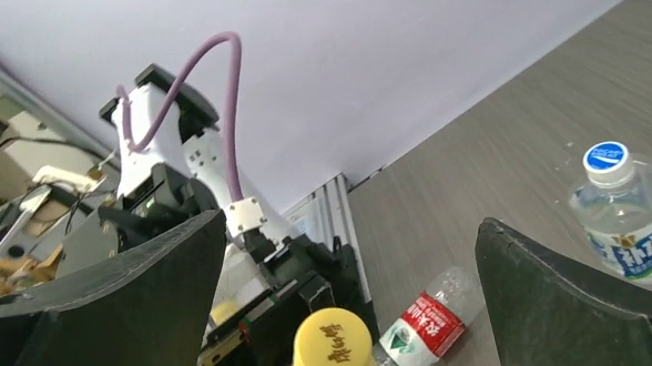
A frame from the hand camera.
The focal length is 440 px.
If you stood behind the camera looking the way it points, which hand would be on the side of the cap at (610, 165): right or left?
right

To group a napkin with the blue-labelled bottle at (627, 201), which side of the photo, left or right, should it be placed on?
right

